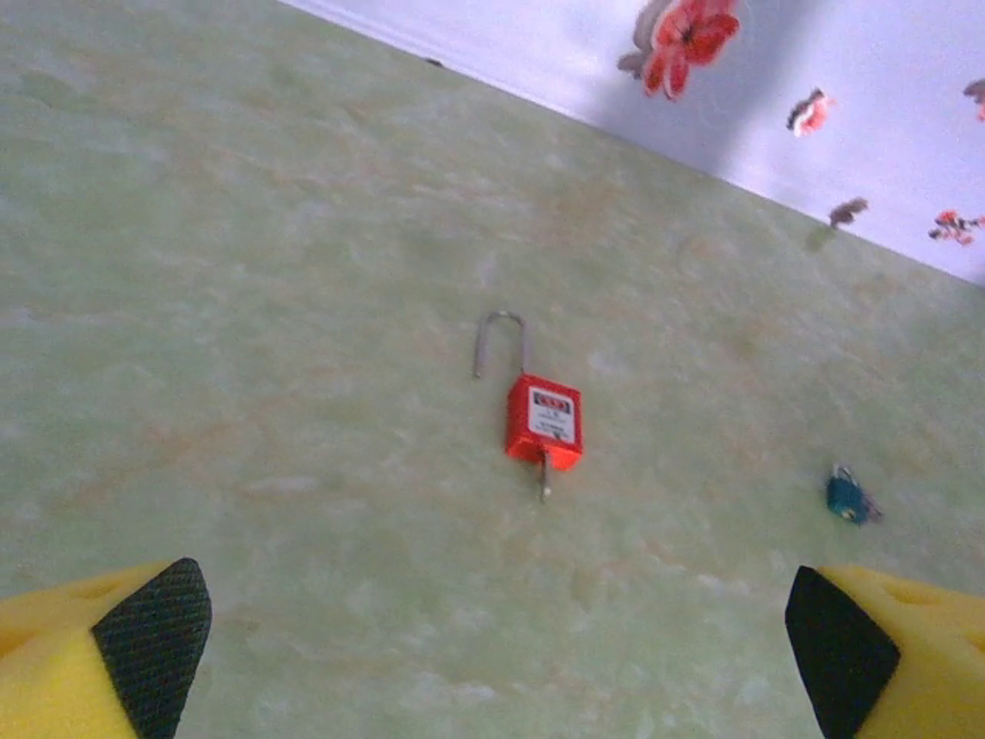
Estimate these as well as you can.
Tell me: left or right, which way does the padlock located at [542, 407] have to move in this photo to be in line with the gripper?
left
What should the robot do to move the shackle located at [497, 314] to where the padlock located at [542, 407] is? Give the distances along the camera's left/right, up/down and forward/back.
right 1.0 inches, down 2.2 inches, back 2.2 inches
